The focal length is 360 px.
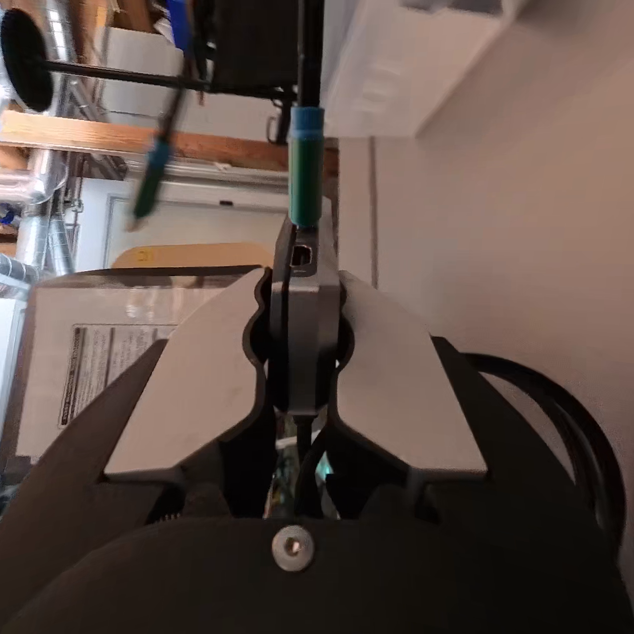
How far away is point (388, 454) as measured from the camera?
6.8cm

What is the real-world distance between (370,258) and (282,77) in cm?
61.5

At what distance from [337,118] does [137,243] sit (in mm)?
4197

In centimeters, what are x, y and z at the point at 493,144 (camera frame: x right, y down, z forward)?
(12.0, -11.9, 24.3)

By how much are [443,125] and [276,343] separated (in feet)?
0.98

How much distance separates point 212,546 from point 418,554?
0.094 ft

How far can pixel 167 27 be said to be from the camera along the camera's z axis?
1930mm

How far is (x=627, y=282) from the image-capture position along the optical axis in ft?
0.52

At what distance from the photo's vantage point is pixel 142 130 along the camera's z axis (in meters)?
2.72

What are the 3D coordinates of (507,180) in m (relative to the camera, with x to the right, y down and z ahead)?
(0.121, -0.089, 0.229)

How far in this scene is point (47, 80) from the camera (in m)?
1.64

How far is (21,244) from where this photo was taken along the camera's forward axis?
294.4 centimetres

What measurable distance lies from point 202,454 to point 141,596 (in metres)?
0.02

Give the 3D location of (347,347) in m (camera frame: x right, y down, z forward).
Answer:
(0.008, 0.008, 0.098)

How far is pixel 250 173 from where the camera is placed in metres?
4.71

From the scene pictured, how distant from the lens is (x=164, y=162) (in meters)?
0.14

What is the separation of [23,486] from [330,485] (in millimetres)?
109

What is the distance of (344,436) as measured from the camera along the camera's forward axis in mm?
72
